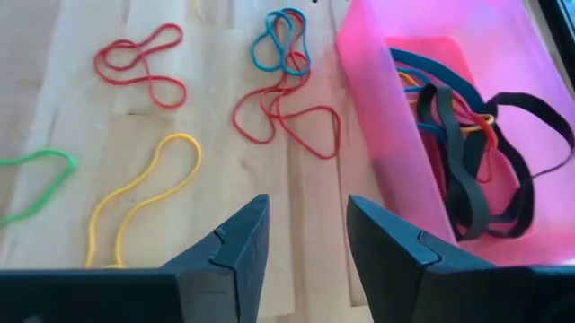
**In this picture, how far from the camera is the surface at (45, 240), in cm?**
17.6

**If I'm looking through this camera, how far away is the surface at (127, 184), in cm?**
19.8

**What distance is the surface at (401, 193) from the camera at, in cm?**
23.6

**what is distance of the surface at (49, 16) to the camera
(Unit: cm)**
21.8

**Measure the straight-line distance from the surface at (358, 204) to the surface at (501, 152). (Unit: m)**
0.287

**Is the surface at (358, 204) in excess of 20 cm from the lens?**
No

